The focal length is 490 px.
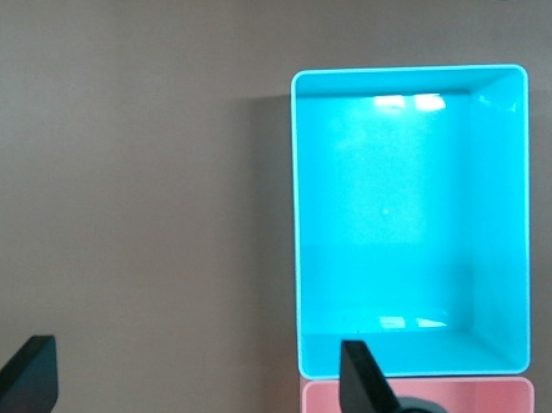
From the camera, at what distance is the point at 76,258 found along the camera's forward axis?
1.922 feet

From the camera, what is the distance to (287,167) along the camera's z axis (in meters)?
0.595

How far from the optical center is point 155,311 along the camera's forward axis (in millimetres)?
600

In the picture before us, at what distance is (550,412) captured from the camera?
2.126ft

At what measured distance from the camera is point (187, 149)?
0.583 meters

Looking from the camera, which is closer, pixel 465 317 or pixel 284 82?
pixel 284 82

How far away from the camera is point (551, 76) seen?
1.993 feet

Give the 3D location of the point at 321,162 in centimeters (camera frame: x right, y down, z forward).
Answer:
(5.5, -5.4, 59.7)

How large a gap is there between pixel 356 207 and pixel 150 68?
1.001ft

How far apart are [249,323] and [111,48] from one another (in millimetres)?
380

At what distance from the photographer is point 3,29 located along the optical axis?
1.809 feet

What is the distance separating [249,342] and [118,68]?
0.376m

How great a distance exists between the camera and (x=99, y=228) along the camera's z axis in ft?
1.918

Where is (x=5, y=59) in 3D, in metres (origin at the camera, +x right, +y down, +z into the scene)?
(-0.332, -0.181, 0.555)

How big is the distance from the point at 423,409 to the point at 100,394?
585 millimetres

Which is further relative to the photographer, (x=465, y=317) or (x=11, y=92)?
(x=465, y=317)

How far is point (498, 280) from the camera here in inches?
22.52

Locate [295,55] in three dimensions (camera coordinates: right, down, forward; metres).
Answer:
(0.023, -0.184, 0.581)

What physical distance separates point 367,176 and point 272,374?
27.4 cm

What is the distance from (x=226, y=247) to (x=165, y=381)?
0.186 metres

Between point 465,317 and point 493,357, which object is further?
point 465,317
